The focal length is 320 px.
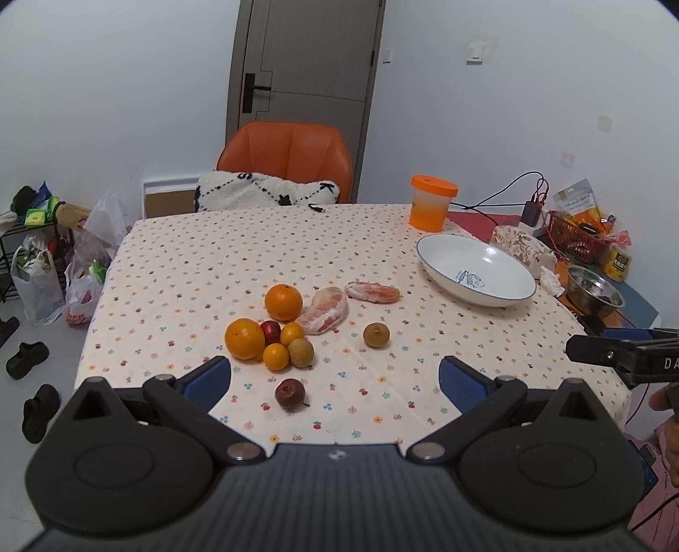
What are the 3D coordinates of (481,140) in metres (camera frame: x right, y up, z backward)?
(0.596, 0.591, -1.106)

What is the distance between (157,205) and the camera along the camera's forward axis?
1.484m

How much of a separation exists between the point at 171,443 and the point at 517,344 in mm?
408

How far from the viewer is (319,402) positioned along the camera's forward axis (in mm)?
261

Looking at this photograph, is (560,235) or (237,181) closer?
(560,235)

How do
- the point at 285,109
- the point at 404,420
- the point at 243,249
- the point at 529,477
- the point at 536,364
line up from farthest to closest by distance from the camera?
1. the point at 285,109
2. the point at 243,249
3. the point at 536,364
4. the point at 404,420
5. the point at 529,477

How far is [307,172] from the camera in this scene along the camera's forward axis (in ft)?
3.501

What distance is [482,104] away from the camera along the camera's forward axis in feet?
3.440

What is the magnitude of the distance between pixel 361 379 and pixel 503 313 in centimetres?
25.7

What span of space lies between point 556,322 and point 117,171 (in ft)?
6.395

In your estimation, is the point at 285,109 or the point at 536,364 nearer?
the point at 536,364

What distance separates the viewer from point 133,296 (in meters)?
0.341

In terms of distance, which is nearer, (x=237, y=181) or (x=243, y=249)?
(x=243, y=249)

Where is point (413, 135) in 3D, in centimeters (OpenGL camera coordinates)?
(39.9, 77.0, -148.0)

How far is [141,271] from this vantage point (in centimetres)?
38.9

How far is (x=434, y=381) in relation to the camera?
0.295 metres

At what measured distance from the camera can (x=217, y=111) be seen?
4.777 ft

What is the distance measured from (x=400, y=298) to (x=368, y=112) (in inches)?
70.08

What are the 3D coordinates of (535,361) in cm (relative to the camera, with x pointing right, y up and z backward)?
(24.9, -9.7, -33.0)

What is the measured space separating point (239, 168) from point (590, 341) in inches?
42.00

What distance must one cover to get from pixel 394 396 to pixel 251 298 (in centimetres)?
20.4

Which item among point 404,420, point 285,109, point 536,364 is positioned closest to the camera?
point 404,420

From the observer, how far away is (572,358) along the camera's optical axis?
0.171 meters
